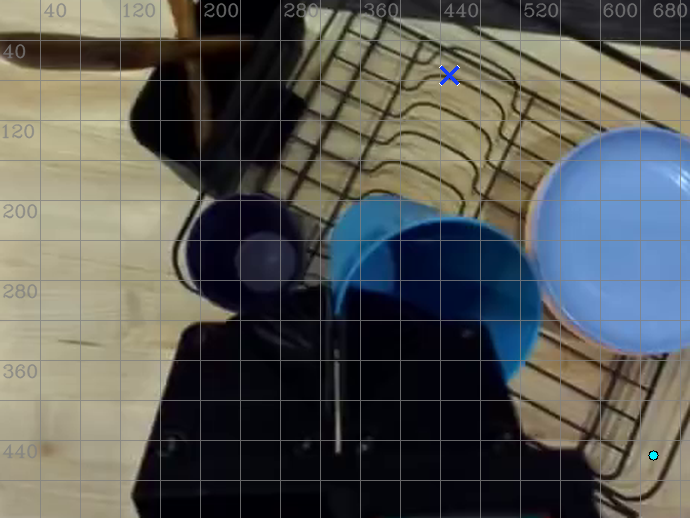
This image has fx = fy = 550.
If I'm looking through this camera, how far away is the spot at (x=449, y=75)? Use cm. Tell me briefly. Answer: From the viewpoint of this photo, the spot at (x=449, y=75) is 49.5 cm away.
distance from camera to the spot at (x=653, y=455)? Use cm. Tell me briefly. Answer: Relative to the camera, the spot at (x=653, y=455) sits at a depth of 47.3 cm.
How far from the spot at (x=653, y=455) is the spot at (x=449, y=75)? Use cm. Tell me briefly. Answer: The straight-line distance between the spot at (x=449, y=75) and the spot at (x=653, y=455) is 37.2 cm.
